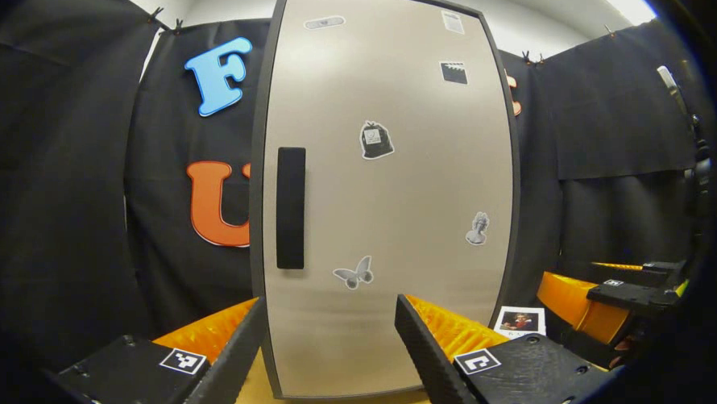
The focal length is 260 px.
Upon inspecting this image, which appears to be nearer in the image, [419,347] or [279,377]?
[419,347]

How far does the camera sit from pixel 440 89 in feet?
1.091

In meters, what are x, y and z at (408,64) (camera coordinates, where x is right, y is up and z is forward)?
(0.078, 0.227, 0.322)

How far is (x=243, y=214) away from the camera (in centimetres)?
72.2

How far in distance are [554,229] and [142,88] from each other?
1785mm

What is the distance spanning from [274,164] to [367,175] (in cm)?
11.5

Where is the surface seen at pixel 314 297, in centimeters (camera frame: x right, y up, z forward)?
(-5.5, -14.3, 31.2)

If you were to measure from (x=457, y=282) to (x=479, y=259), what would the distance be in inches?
2.04

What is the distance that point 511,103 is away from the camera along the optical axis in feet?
1.166

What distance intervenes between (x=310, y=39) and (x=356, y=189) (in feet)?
0.832

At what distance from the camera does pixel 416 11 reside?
0.324 meters

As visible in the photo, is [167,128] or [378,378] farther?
[167,128]

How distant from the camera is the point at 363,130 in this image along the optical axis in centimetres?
31.3

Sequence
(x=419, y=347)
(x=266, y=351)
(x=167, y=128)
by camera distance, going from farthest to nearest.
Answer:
(x=167, y=128) → (x=266, y=351) → (x=419, y=347)

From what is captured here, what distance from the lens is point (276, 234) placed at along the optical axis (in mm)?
288

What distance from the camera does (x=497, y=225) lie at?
35.8cm

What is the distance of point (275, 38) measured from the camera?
28.2 cm

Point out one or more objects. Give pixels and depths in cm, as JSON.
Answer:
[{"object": "coaster", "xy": [519, 322], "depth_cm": 57.3}, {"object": "beige cabinet door", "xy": [390, 202], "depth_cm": 32.4}]
